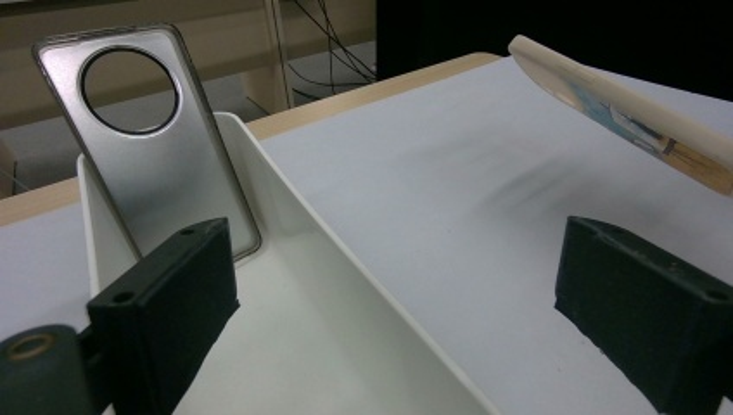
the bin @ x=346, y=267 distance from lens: 15.9 cm
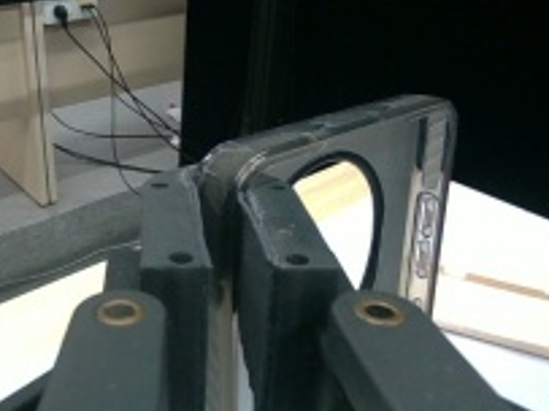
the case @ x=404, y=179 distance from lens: 13.5 cm
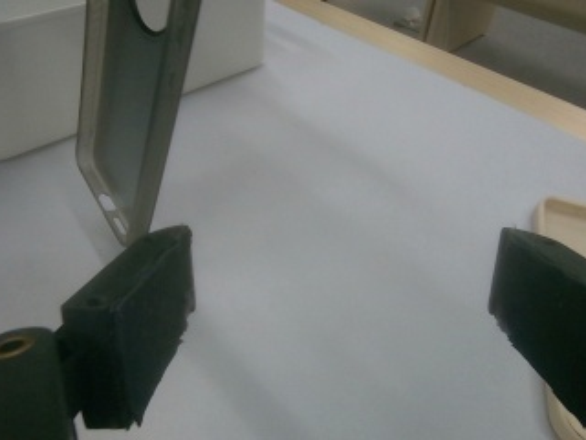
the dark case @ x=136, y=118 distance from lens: 17.9 cm
